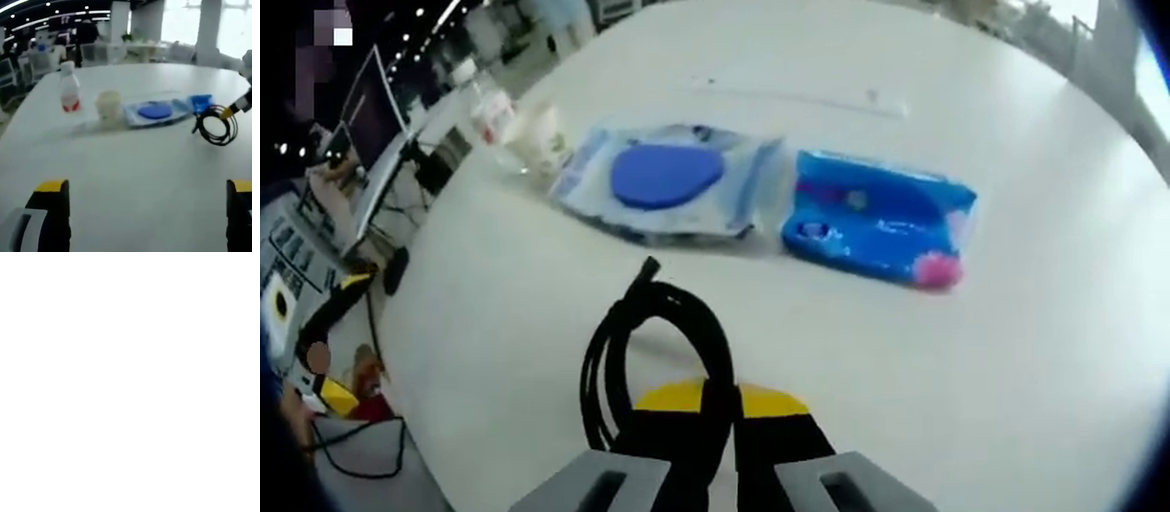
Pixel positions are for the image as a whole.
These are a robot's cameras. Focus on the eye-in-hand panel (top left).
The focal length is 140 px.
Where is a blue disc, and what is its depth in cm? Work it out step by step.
Position in the image: (154, 110)
Endpoints: (137, 111), (171, 111)
Size in pixels = 171 − 137 = 34 px
Real size ≈ 10.6 cm
Depth = focal length × real size ÷ size in pixels = 140 × 10.6 ÷ 34 = 43.6 cm
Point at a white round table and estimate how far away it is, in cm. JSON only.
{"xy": [148, 165], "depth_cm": 26.8}
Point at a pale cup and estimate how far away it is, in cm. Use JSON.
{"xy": [109, 107], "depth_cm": 31.5}
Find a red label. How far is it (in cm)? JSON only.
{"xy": [75, 106], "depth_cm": 28.9}
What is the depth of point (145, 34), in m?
4.548
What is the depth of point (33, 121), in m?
0.345
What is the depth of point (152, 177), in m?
0.246
